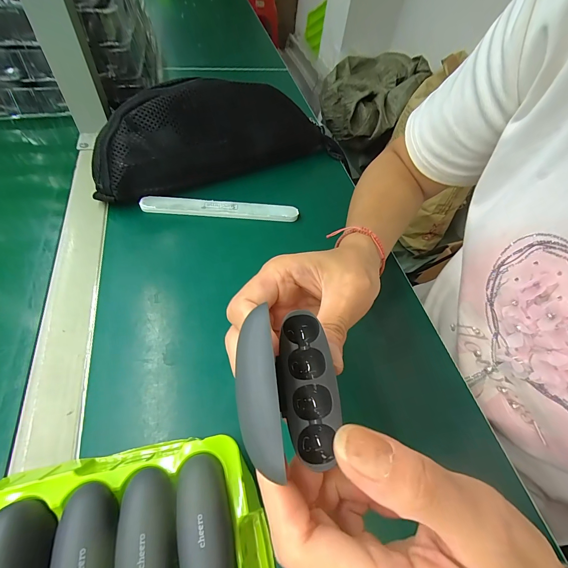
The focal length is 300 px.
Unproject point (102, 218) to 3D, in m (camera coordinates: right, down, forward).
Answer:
(-0.197, -0.072, 0.331)

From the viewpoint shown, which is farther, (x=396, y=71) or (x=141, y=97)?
(x=396, y=71)

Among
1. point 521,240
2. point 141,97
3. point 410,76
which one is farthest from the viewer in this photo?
point 410,76

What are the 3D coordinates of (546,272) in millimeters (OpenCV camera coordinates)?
(175, -7, 202)

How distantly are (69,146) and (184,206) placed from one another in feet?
0.895

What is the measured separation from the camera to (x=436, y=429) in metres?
0.294

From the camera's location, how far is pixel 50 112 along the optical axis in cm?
42.0

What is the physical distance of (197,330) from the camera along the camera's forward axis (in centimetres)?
26.5

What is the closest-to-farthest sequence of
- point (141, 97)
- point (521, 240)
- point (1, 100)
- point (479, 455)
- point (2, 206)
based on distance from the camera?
1. point (521, 240)
2. point (479, 455)
3. point (141, 97)
4. point (1, 100)
5. point (2, 206)

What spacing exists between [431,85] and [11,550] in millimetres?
1339

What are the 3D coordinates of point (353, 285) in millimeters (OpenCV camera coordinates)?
(40, 1, 175)

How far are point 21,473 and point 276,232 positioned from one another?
11.04 inches

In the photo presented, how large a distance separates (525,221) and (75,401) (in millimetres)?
340

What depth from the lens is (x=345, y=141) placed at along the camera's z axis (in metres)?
1.157

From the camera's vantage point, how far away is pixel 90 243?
1.003ft

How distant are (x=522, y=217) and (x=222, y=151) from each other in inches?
11.81

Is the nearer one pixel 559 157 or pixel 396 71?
pixel 559 157

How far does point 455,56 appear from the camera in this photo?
1.011 m

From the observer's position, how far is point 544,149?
19.3 centimetres

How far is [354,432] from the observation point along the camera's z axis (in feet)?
0.336

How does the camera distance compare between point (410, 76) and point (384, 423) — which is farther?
point (410, 76)

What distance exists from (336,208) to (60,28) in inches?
13.68

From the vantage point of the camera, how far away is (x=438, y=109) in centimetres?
26.7
